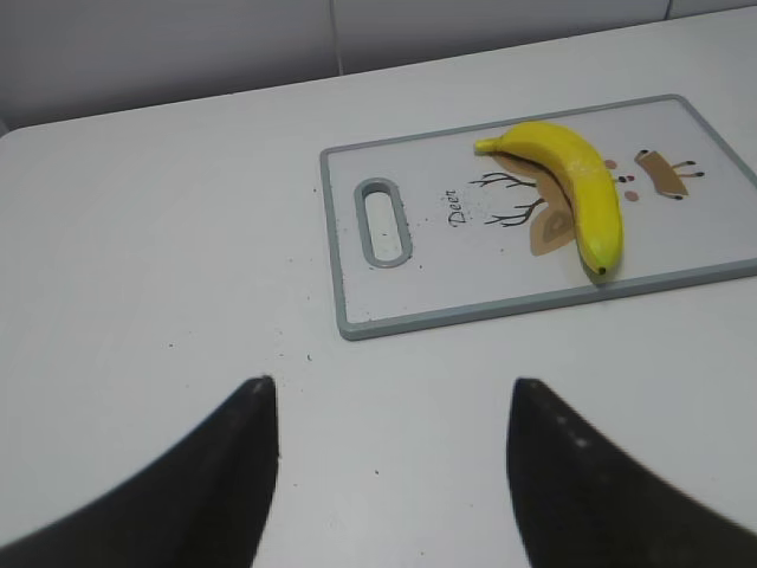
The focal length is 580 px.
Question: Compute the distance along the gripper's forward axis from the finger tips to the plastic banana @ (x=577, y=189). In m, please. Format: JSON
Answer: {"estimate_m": 0.341}

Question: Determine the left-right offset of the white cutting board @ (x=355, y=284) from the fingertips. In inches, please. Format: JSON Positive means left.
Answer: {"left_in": 1.0}

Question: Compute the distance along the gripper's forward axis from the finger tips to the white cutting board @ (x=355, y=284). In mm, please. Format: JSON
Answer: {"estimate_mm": 307}

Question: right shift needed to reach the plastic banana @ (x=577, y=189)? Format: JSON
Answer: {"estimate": true}

